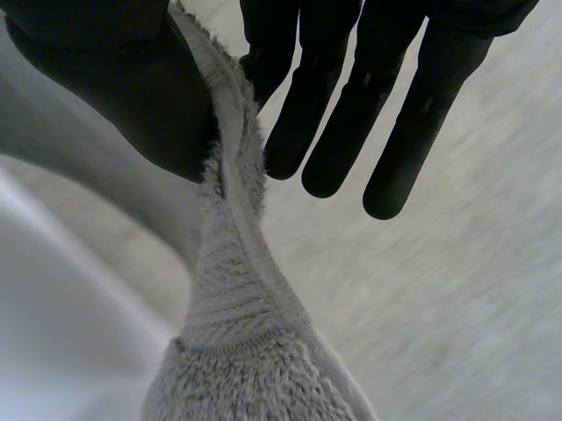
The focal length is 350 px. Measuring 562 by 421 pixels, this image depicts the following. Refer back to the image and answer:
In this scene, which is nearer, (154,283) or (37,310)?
(37,310)

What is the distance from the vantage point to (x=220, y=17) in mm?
551

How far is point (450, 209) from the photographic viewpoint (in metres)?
0.52

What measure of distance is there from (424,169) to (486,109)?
12.6 centimetres

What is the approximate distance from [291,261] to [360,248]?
108 millimetres

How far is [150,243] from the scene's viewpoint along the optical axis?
0.56m

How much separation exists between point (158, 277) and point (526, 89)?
632mm

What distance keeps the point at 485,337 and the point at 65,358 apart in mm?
578

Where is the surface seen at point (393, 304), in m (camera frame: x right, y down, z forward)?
(0.180, 0.151, 0.535)

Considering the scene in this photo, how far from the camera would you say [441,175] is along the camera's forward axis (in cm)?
52.2

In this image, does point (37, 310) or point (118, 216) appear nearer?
point (37, 310)

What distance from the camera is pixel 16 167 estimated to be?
1.898 ft

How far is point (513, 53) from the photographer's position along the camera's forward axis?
0.50 m

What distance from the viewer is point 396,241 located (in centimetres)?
53.2

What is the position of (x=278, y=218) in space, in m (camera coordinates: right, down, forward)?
(0.001, 0.018, 0.545)

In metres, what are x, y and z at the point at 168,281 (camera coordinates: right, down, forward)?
(-0.178, 0.121, 0.561)

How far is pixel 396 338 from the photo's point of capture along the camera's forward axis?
536 millimetres

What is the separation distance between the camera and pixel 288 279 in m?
0.55

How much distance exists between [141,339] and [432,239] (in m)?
0.46

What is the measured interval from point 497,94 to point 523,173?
0.406 feet
